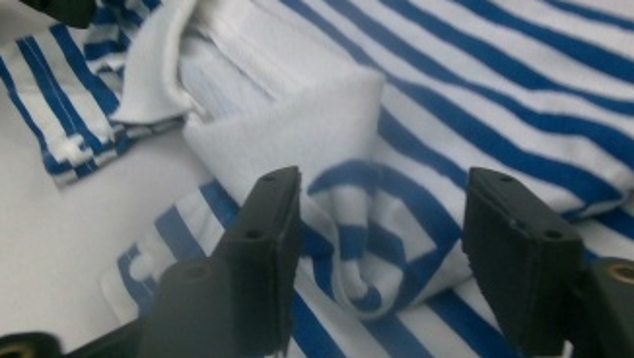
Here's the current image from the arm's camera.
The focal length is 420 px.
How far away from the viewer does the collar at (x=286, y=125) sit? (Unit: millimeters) 153 mm
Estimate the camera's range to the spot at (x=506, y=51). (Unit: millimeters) 171 mm
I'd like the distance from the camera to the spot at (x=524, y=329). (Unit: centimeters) 6.9 cm
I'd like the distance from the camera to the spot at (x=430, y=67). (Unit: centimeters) 17.5 cm
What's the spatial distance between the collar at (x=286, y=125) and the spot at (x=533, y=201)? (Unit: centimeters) 9.5 cm
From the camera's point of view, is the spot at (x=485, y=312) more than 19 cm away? No
